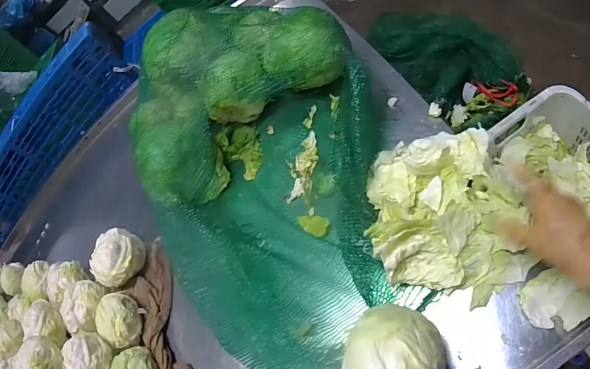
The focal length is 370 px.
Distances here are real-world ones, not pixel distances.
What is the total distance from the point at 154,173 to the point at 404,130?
0.454 meters

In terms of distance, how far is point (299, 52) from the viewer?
2.007 ft

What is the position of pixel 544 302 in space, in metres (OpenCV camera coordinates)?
(0.336, 0.153, 0.401)

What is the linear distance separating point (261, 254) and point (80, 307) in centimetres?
44.2

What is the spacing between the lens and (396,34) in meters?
1.150

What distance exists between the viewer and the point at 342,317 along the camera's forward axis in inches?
20.36

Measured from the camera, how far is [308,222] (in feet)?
2.019

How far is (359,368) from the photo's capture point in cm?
33.4

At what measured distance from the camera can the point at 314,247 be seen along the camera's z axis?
586 mm

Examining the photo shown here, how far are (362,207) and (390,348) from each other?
0.819 feet

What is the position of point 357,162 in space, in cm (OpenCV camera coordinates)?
(9.3, -3.3, 55.0)

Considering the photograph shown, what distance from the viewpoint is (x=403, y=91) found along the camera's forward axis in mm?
656

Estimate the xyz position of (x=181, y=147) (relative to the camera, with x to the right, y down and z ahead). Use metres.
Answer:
(-0.206, -0.070, 0.649)

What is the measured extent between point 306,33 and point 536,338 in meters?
0.605

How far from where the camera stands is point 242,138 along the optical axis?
0.757 m

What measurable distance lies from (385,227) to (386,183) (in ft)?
0.393

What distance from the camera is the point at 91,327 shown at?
66.8 cm
